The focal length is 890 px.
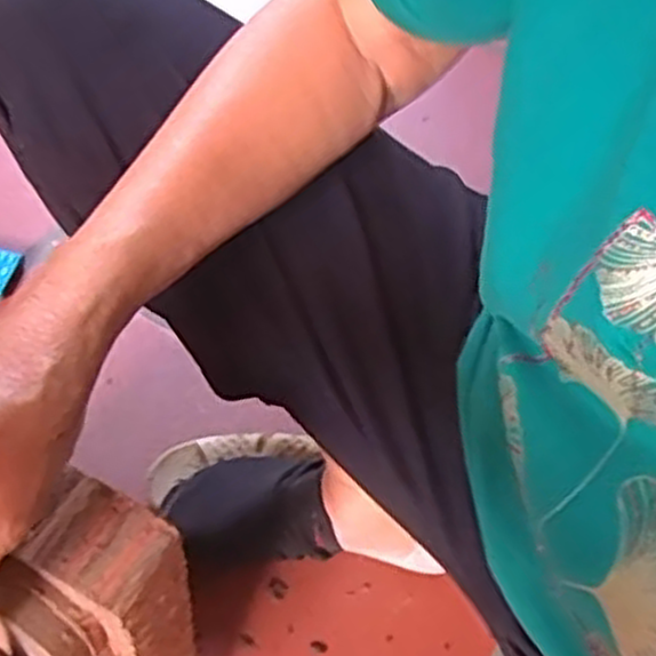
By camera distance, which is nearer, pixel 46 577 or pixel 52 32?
pixel 46 577

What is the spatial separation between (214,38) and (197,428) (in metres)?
0.357

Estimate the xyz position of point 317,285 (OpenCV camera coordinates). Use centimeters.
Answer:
(-0.6, -2.2, 45.4)

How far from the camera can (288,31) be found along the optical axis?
0.387 m

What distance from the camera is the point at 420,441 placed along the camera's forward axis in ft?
1.474

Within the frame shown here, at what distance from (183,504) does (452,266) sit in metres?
0.284

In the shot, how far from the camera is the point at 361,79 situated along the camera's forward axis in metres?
0.399

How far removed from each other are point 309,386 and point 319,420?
1.8 cm

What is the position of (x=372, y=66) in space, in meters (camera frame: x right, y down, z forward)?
(0.018, -0.115, 0.400)

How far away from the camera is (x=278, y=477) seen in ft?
2.052

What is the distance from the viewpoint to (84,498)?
13.88 inches

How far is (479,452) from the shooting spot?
0.377m

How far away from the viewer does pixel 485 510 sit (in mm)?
372

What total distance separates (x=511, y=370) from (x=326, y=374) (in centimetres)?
12.8

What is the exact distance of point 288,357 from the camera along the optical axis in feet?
1.486

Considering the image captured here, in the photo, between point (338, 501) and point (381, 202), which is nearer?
point (381, 202)

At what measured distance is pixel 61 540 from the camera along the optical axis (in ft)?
1.117

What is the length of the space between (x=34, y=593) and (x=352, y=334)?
19.8 centimetres

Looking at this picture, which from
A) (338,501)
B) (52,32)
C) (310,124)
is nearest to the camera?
(310,124)

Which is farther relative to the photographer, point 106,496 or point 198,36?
point 198,36

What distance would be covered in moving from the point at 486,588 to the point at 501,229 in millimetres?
196

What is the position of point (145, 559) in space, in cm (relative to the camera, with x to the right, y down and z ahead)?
(-7.1, 9.0, 33.9)

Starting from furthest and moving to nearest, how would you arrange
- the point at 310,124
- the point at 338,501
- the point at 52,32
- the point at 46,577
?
the point at 338,501, the point at 52,32, the point at 310,124, the point at 46,577
